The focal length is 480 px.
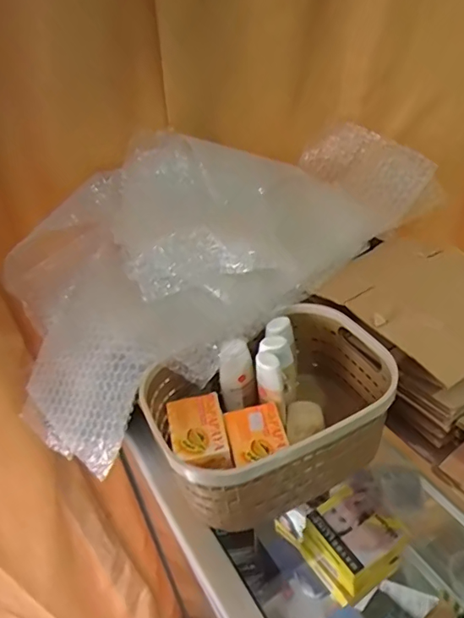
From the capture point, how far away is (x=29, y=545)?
709 millimetres

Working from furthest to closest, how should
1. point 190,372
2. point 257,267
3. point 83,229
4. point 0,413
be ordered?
1. point 0,413
2. point 83,229
3. point 257,267
4. point 190,372

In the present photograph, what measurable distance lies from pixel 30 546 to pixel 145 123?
627 millimetres

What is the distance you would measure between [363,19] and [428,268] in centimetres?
30.5

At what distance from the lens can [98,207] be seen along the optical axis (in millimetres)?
554

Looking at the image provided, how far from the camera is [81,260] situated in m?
0.56

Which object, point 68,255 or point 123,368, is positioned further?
point 68,255

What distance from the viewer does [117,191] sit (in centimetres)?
55.8

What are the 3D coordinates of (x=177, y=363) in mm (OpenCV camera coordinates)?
(-52, 51, 453)

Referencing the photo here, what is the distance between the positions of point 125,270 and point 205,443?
198mm

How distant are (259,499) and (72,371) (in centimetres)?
24.2

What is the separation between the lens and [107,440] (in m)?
0.48

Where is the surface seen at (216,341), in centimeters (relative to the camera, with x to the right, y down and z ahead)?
(-1.5, 3.2, 46.9)

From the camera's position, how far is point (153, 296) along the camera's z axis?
50.4 centimetres

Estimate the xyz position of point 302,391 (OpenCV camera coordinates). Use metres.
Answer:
(0.081, 0.094, 0.551)

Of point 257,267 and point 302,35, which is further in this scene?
point 302,35

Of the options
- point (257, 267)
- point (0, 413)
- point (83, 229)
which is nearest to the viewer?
point (257, 267)

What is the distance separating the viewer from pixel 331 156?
0.64 metres

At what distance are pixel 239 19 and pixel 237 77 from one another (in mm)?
64

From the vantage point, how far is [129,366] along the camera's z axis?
18.20 inches

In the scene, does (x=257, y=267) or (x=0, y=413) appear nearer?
(x=257, y=267)

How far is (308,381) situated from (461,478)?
0.19m

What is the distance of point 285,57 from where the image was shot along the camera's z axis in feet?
1.93
